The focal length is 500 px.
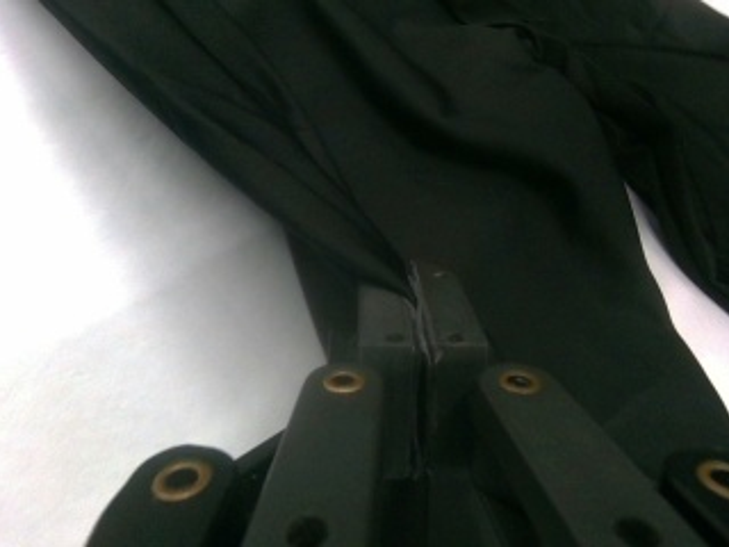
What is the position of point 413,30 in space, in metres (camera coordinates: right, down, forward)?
(0.020, -0.100, 0.204)

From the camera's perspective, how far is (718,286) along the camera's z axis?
8.46 inches

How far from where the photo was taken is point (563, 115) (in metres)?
0.206

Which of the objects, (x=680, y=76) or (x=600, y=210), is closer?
(x=600, y=210)

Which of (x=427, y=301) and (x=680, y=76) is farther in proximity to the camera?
(x=680, y=76)

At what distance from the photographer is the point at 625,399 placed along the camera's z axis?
17.2 cm

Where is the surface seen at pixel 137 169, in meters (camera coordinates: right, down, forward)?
(-0.068, -0.031, 0.145)

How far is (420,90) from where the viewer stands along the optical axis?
0.601 ft

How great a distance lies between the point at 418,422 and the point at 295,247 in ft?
0.250

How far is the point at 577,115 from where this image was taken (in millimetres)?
209

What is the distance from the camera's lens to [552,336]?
172 millimetres

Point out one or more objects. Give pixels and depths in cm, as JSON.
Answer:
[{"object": "black fabric", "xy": [509, 172], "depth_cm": 18.9}]

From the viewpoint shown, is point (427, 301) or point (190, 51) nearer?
point (427, 301)

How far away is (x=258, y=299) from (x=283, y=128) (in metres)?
0.060

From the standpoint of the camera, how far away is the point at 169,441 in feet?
0.396

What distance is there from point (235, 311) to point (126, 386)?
3.4cm

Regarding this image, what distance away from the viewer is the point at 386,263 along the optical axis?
129 mm

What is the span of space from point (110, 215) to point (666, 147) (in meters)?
0.235
